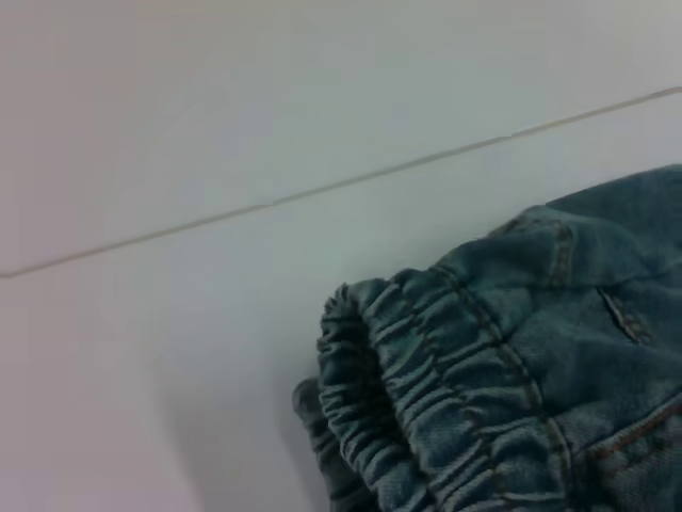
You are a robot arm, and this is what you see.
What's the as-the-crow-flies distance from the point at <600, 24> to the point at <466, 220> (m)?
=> 0.212 m.
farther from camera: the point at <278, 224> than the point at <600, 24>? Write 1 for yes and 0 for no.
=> 0
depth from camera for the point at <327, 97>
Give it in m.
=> 0.381 m.
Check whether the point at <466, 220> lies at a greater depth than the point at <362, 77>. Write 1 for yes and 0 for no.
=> 0
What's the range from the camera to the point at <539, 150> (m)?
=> 0.348 m.
